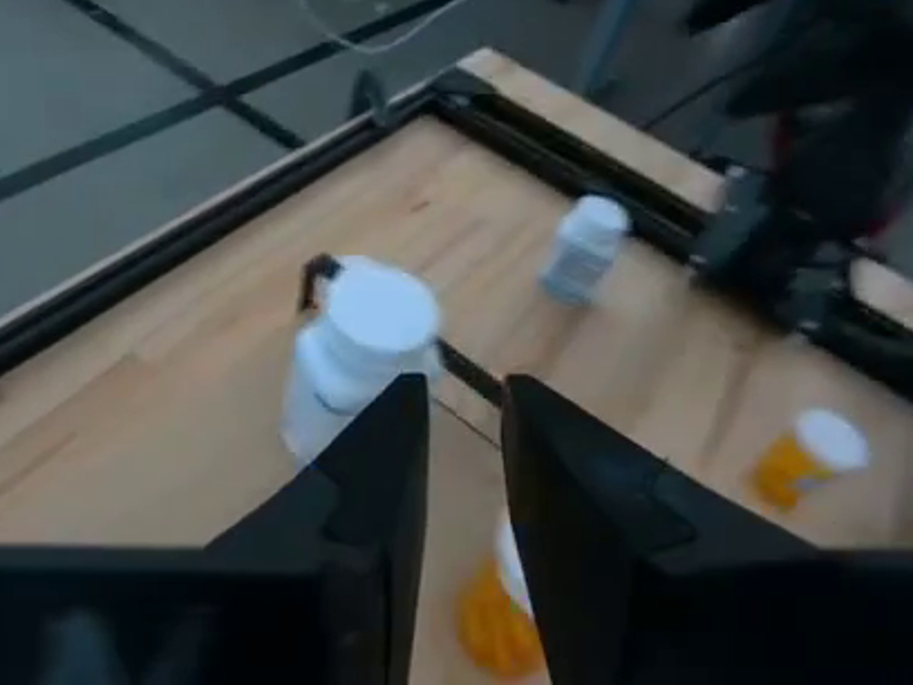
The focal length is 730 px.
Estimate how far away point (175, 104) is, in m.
2.03
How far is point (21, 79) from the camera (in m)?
1.96
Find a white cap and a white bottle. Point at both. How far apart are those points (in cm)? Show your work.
White cap: pixel (829, 435), depth ≈ 48.0 cm
White bottle: pixel (594, 227), depth ≈ 56.9 cm
Difference across the image ≈ 19.9 cm
Depth difference = 56.9 - 48.0 = 8.9 cm
Total distance = sqrt(difference across the image^2 + depth difference^2) = sqrt(19.9^2 + 8.9^2) = 21.8 cm
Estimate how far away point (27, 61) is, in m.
2.02
